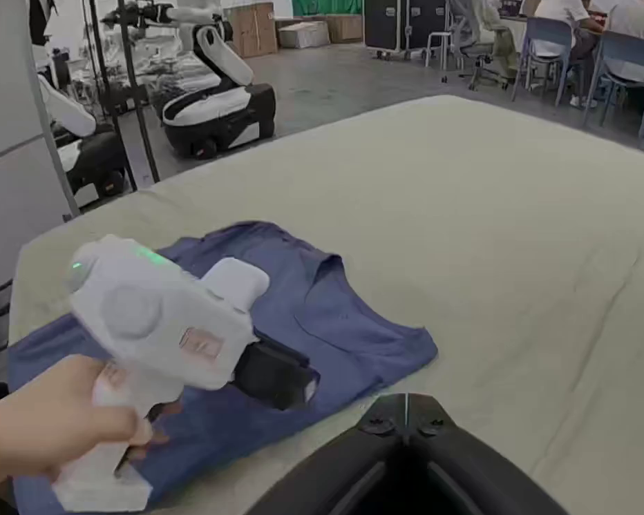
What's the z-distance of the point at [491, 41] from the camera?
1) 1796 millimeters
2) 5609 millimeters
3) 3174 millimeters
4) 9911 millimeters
3
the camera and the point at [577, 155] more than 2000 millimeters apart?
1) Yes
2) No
2
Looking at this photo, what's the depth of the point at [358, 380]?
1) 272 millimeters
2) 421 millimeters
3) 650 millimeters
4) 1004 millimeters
2
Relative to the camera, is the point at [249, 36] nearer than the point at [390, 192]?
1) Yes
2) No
2
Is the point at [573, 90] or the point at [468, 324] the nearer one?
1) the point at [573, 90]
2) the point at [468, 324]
2
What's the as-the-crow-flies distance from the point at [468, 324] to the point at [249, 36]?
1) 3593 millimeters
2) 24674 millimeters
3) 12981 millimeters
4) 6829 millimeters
4
